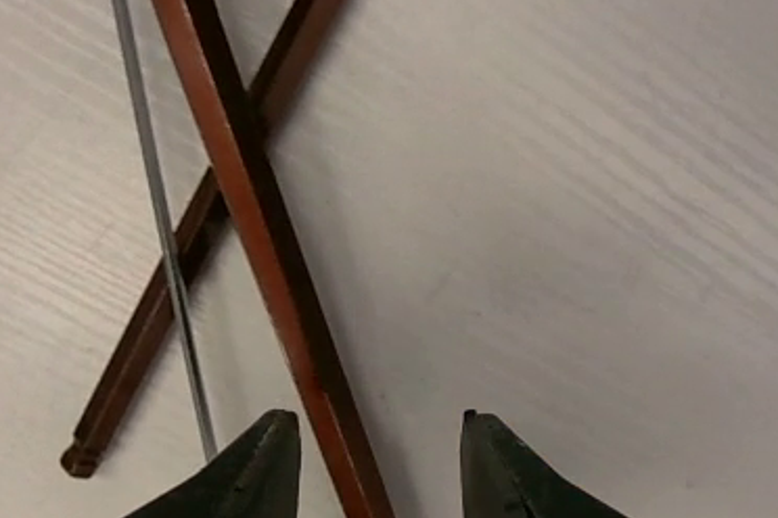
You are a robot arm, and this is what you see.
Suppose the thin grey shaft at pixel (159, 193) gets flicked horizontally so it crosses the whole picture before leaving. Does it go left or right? Right.
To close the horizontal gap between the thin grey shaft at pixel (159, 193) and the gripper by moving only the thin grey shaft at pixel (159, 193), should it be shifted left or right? Right.
